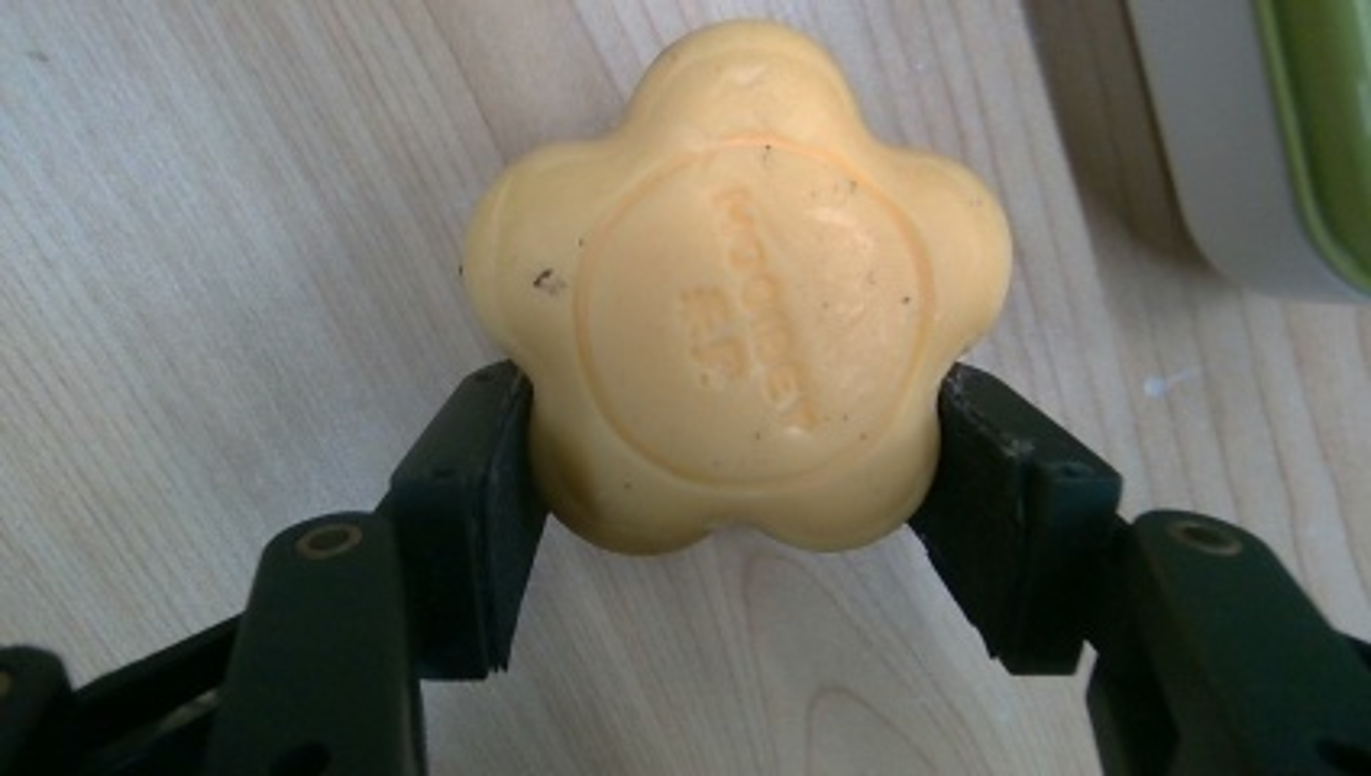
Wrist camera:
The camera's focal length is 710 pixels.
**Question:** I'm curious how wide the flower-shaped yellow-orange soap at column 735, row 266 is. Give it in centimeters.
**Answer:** 5.3 cm

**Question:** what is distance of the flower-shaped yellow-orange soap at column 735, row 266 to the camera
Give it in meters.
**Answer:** 0.064 m

